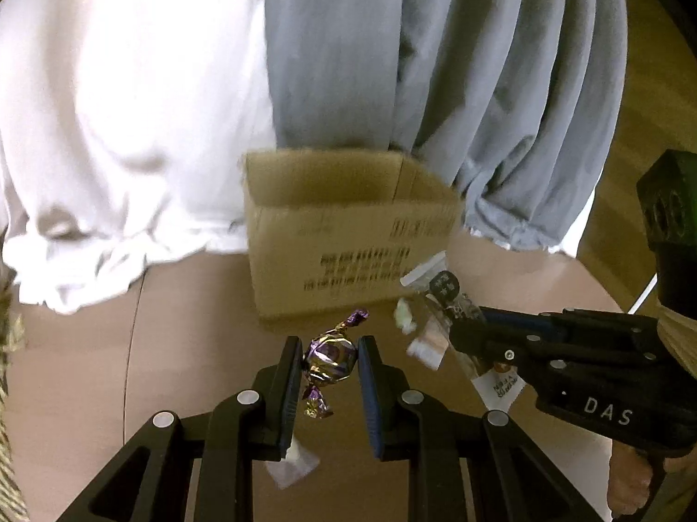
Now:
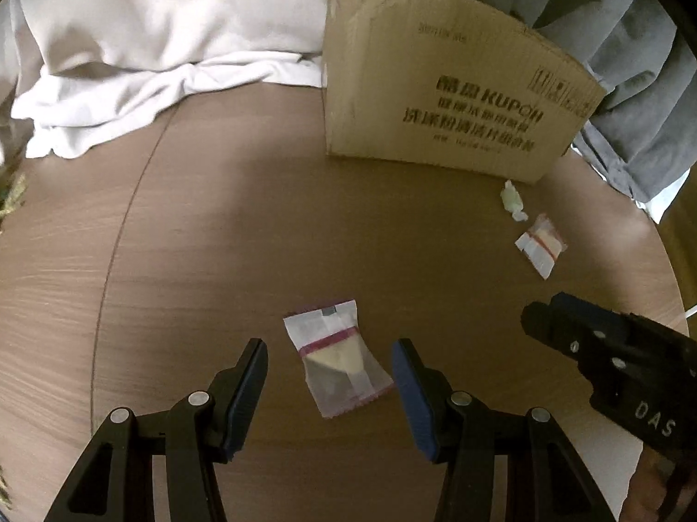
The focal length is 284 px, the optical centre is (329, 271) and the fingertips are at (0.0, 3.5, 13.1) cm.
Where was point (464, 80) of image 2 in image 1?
[340, 252]
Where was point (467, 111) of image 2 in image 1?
[348, 269]
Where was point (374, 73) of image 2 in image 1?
[276, 268]
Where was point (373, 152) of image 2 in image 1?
[289, 314]
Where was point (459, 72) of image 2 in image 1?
[334, 248]
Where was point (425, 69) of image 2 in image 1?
[310, 256]
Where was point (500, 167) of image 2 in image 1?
[390, 292]
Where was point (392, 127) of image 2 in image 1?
[298, 296]
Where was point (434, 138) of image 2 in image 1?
[330, 293]
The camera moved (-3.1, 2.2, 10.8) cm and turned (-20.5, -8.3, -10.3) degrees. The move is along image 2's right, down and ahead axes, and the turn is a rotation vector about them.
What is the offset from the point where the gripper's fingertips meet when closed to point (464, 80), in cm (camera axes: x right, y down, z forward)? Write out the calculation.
In image 1: (340, 252)
Lens distortion: too large to triangulate
Depth ≈ 14.4 cm
Right of the camera ≈ 9.2 cm
Down from the camera ≈ -13.0 cm
From the fingertips = (right, down, depth) − fingertips = (9.2, -13.0, 14.4) − (0.0, 3.5, 13.1) = (9.2, -16.5, 1.3) cm
Is that point where the fingertips would close? no
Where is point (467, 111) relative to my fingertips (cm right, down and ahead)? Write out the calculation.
In image 1: (348, 269)
Lens distortion: too large to triangulate
Depth ≈ 16.9 cm
Right of the camera ≈ 10.3 cm
Down from the camera ≈ -12.0 cm
From the fingertips = (right, down, depth) − fingertips = (10.3, -12.0, 16.9) − (0.0, 3.5, 13.1) = (10.3, -15.5, 3.8) cm
Is that point where the fingertips would close? no
